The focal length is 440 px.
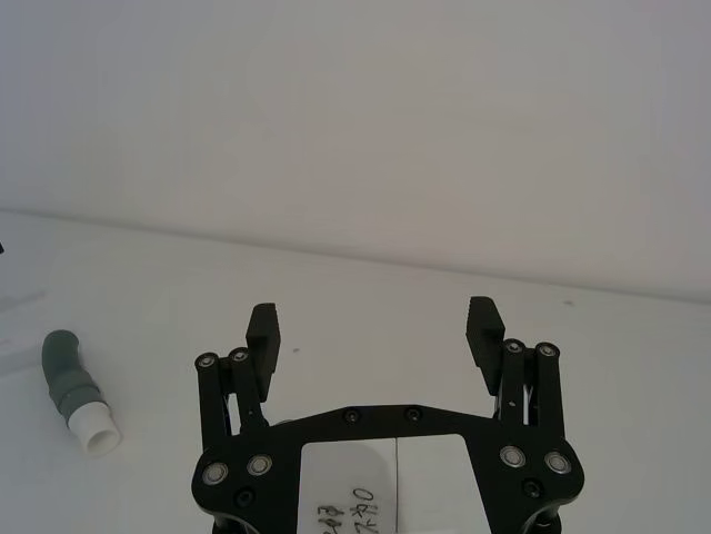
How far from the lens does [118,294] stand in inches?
16.81

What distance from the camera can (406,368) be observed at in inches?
13.60

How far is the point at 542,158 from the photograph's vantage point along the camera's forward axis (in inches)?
15.60

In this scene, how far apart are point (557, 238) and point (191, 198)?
399mm

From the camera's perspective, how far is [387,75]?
1.246 ft

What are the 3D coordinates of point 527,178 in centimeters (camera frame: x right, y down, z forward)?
(16.4, -8.3, 40.9)

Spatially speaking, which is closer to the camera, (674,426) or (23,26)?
(674,426)

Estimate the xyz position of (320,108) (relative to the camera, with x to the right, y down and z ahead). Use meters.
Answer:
(-0.030, -0.148, 0.407)

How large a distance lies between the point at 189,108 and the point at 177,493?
347 millimetres

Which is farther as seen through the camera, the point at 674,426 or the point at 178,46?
the point at 178,46

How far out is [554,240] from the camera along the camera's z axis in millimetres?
444

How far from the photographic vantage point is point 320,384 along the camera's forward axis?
335 millimetres

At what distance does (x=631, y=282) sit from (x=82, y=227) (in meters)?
0.633

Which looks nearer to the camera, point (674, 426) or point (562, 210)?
point (674, 426)

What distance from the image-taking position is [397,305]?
409 mm

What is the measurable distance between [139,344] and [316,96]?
269 mm

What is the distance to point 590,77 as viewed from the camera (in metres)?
0.356

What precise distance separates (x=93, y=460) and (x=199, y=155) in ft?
0.998

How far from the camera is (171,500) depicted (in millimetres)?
267

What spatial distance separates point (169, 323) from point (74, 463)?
0.133 metres

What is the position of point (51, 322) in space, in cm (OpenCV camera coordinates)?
(-27.4, 5.0, 39.4)
